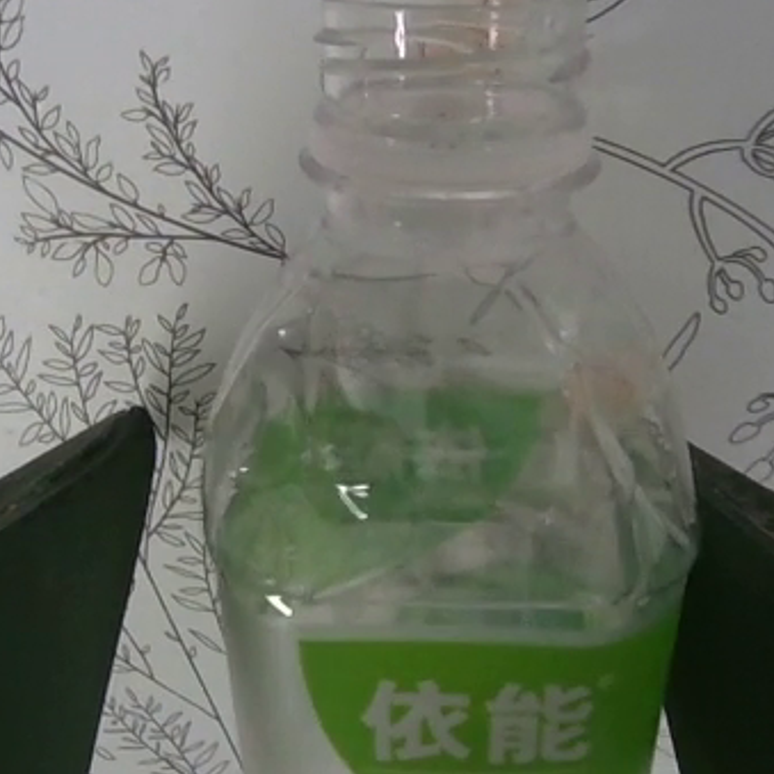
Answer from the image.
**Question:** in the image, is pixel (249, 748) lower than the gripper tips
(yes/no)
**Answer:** yes

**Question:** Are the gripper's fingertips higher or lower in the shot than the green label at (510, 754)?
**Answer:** higher

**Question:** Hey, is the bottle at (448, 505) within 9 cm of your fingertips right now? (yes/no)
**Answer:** yes

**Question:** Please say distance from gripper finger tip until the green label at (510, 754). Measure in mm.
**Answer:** 58 mm

